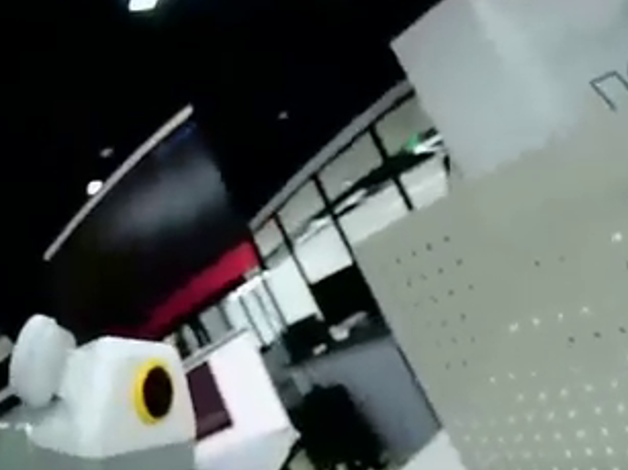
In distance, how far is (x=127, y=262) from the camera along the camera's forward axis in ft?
2.713

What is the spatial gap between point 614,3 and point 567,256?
2.676 m

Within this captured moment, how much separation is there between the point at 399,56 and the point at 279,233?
330.2cm

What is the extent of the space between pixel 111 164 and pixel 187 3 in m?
1.288

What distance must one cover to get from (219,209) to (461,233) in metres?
0.472

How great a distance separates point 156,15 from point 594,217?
243.9 cm

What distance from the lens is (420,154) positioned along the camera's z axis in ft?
12.659

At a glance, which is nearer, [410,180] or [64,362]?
[64,362]

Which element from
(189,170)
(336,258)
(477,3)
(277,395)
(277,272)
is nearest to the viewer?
(189,170)

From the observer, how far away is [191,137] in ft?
2.516

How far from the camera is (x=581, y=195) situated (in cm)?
28.9

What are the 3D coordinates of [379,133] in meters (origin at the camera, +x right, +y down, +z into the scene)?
(0.598, -1.004, 4.170)

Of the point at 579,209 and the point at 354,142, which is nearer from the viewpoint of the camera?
the point at 579,209

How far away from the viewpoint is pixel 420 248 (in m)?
0.437

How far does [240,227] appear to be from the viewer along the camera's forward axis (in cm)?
73.9

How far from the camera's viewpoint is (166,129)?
782mm

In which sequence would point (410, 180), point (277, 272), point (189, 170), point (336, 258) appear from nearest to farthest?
point (189, 170) < point (410, 180) < point (336, 258) < point (277, 272)

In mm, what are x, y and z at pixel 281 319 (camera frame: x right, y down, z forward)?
(-461, 1136, 5861)

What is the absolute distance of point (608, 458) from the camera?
1.017 feet

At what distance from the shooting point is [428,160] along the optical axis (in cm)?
382.1

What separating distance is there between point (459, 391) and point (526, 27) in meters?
2.801

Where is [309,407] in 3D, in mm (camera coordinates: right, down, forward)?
(-55, 1108, 2669)
